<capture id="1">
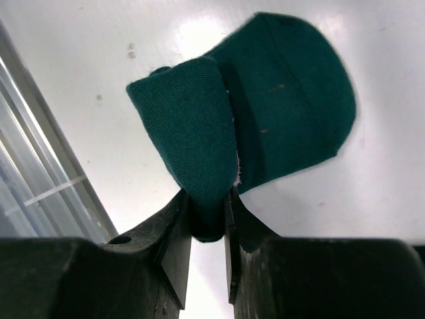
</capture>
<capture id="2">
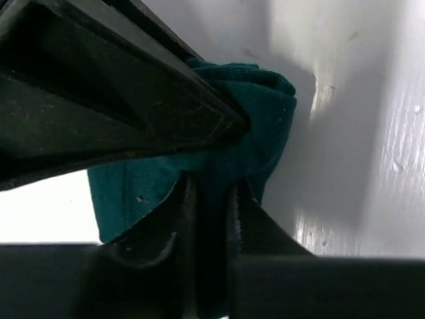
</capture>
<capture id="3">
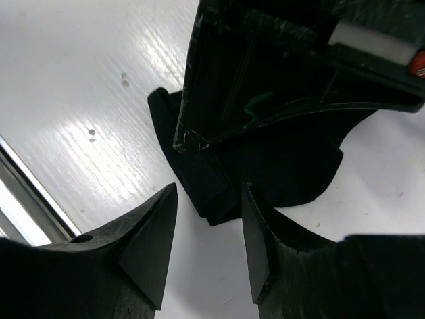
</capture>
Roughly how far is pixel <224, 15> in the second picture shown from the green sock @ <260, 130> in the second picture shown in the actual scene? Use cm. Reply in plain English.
I get 5.2 cm.

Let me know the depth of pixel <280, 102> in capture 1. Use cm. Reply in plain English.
Approximately 13.9 cm.

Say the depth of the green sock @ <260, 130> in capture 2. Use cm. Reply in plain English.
13.1 cm or so.

